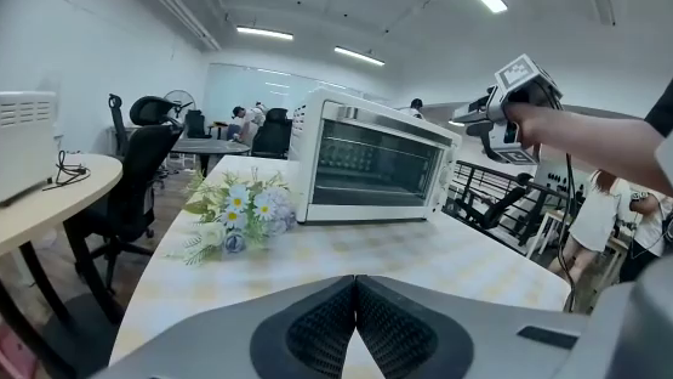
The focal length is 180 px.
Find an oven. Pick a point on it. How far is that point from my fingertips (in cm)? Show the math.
Where the fingertips would meet: pixel (366, 271), depth ~ 11.0 cm
Oven: pixel (371, 170), depth ~ 41.0 cm
Forward = object depth - fingertip depth = 41.0 - 11.0 = 30.0 cm
Right of the fingertips ~ 3.1 cm
Down from the fingertips ~ -9.1 cm
Straight-line distance = sqrt(forward**2 + right**2 + down**2) = sqrt(30.0**2 + 3.1**2 + (-9.1)**2) = 31.5 cm
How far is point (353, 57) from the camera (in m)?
4.542
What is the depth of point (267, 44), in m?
3.868
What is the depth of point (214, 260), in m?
0.238
